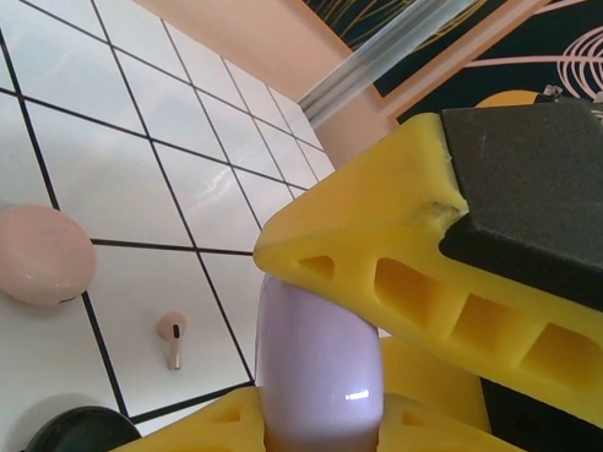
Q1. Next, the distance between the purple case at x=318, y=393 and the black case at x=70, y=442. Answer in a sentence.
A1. The distance is about 5.9 in.

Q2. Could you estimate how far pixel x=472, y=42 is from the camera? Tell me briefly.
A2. 28.9 in from the camera.

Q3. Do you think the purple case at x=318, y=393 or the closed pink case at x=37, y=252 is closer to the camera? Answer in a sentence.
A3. It looks like the purple case is nearer.

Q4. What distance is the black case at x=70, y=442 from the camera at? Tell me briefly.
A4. Roughly 7.0 in.

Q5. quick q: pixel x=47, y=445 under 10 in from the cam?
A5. yes

